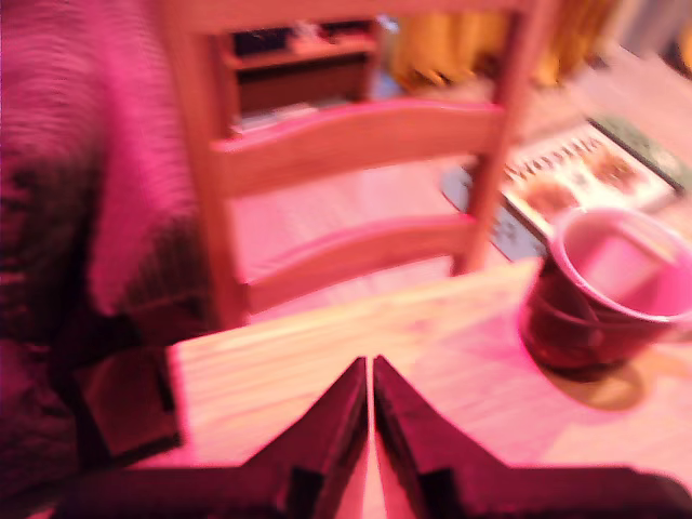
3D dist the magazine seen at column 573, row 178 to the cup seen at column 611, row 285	141cm
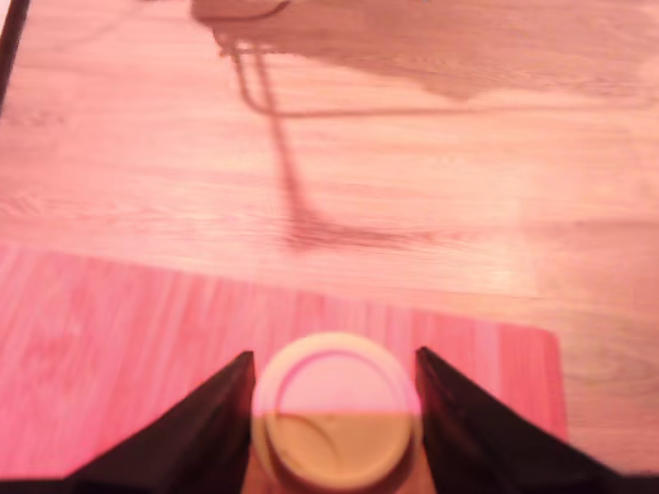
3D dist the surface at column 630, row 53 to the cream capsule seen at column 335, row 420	159cm
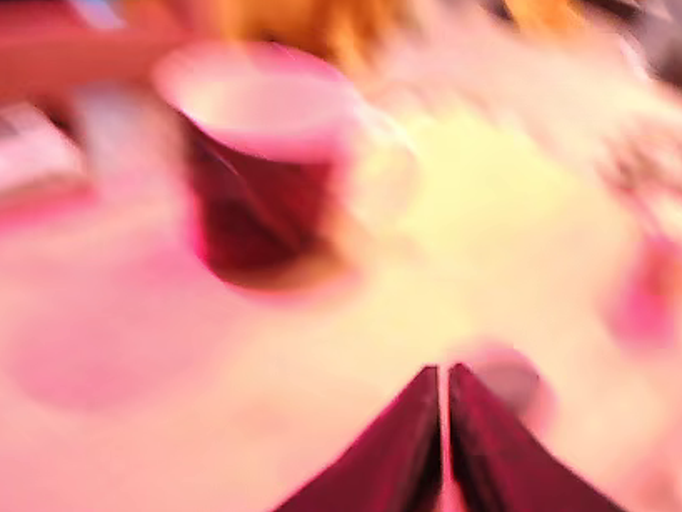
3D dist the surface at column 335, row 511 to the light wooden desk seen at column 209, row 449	20cm
